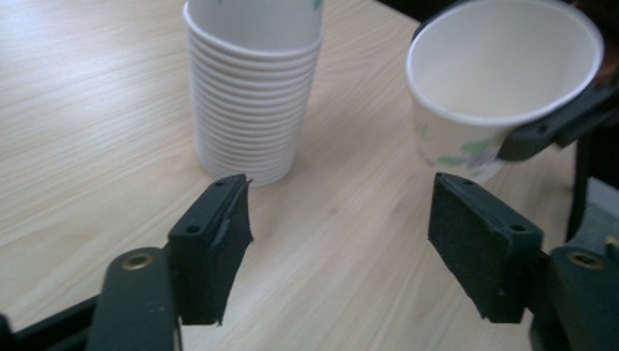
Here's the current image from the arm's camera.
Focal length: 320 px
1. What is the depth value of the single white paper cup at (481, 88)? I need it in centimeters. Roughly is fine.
17 centimeters
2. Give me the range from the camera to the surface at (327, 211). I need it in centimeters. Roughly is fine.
22 centimeters
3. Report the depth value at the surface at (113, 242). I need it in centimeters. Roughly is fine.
18 centimeters
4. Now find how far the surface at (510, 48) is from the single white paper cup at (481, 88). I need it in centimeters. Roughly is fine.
2 centimeters
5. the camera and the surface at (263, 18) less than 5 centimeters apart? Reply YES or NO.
NO
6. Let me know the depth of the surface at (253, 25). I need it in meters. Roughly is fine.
0.14 meters
